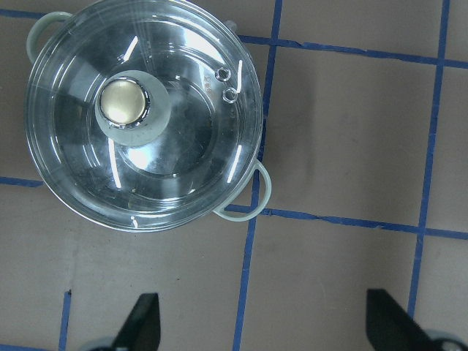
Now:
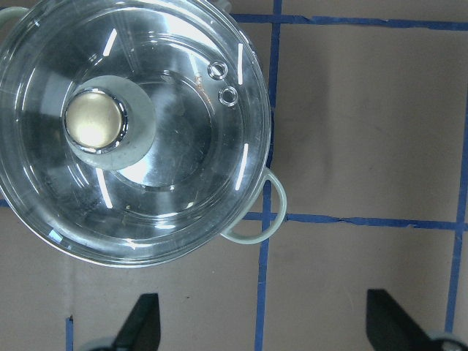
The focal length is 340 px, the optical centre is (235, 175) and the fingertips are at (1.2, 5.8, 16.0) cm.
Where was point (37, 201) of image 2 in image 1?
[61, 171]
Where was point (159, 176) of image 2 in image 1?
[164, 165]
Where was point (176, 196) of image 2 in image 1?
[177, 183]
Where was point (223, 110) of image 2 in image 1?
[223, 111]
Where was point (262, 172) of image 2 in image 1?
[253, 161]
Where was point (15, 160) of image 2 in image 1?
[46, 135]
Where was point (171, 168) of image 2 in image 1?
[174, 159]
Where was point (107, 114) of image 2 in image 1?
[134, 98]
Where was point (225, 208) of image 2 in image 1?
[220, 188]
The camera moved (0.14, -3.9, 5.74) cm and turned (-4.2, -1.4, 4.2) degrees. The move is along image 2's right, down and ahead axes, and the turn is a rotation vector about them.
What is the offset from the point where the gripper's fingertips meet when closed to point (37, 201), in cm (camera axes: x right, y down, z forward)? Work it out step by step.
Match in image 1: (61, 171)
Lens distortion: small
With the camera's turn undone = (61, 171) rotated by (4.2, 1.4, -4.2) degrees = (70, 159)
Shift in y = 159 - 201 = -42 px
Pixels from centre = 159 - 175 = -16 px
Depth = (focal length × move down - pixels from centre × move ahead) / shift = (340 × (-3.9) - (-16) × 5.74) / (-42) = (-1326 - (-91.84)) / (-42) = -1234.16 / (-42) = 29.4 cm
Right of the camera = (x - centre x) × depth / focal length = (37 - 235) × 29.4 / 340 = -17.1 cm
Down from the camera = (y - centre y) × depth / focal length = (201 - 175) × 29.4 / 340 = 2.2 cm
From the fingertips = (right, down, depth) - fingertips = (-17.1, 2.2, 29.4) - (1.2, 5.8, 16.0) = (-18.3, -3.6, 13.4) cm
Would closing now pinch that exact spot? no
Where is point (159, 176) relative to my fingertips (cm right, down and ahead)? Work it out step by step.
Match in image 1: (164, 165)
Lens distortion: small
With the camera's turn undone = (164, 165) rotated by (4.2, 1.4, -4.2) degrees = (171, 145)
Shift in y = 145 - 176 = -31 px
Pixels from centre = 145 - 175 = -30 px
Depth = (focal length × move down - pixels from centre × move ahead) / shift = (340 × (-3.9) - (-30) × 5.74) / (-31) = (-1326 - (-172.2)) / (-31) = -1153.8 / (-31) = 37.2 cm
Right of the camera = (x - centre x) × depth / focal length = (159 - 235) × 37.2 / 340 = -8.3 cm
Down from the camera = (y - centre y) × depth / focal length = (176 - 175) × 37.2 / 340 = 0.1 cm
From the fingertips = (right, down, depth) - fingertips = (-8.3, 0.1, 37.2) - (1.2, 5.8, 16.0) = (-9.5, -5.7, 21.2) cm
Would closing now pinch that exact spot? no
